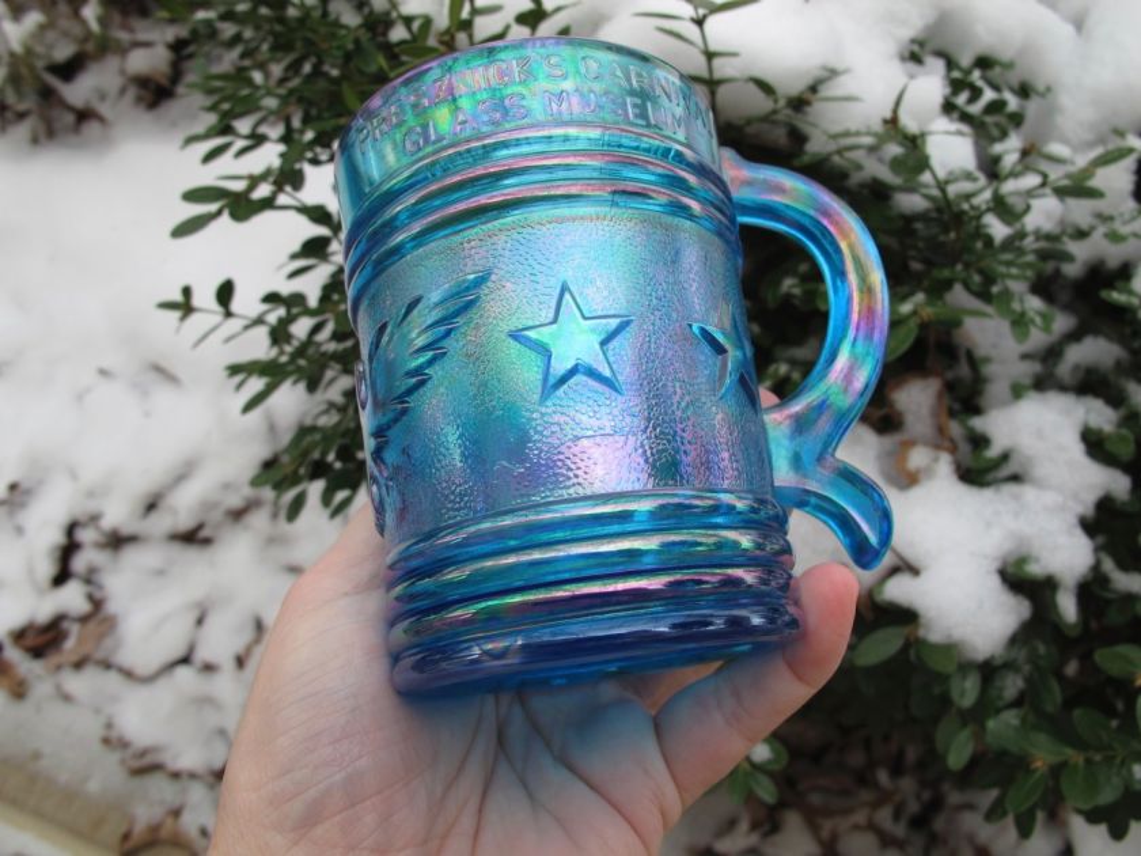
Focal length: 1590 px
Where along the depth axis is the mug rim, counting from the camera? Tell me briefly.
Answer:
That's 306 millimeters.
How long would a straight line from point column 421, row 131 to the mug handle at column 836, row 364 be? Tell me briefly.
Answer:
Somewhere around 102 millimeters.
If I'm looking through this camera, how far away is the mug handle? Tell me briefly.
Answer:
It's 341 millimeters away.
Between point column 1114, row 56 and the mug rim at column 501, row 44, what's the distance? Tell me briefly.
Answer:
That's roughly 228 millimeters.
